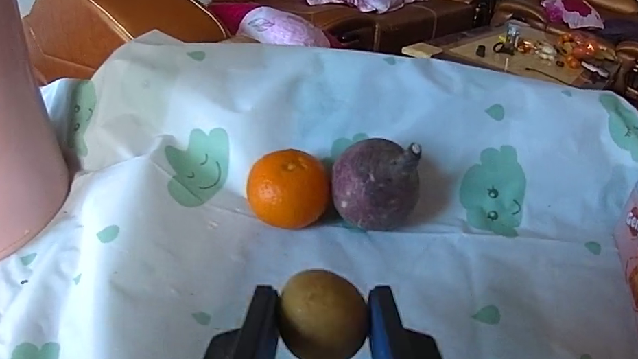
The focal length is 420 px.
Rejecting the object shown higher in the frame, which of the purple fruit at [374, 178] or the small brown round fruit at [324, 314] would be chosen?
the small brown round fruit

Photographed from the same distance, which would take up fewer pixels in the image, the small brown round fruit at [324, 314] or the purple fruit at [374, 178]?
the small brown round fruit

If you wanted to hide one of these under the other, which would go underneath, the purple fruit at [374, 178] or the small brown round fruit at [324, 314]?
the small brown round fruit

